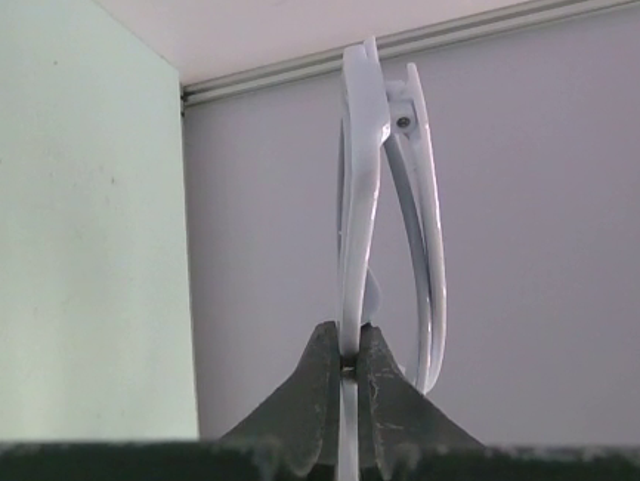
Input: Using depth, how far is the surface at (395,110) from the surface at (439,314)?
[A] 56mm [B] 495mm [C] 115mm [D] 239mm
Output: A
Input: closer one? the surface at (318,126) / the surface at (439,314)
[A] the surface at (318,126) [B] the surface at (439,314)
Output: B
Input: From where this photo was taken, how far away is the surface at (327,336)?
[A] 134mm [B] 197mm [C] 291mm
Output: A
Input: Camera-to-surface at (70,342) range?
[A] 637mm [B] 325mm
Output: A
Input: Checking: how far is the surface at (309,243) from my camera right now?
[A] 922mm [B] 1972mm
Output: A
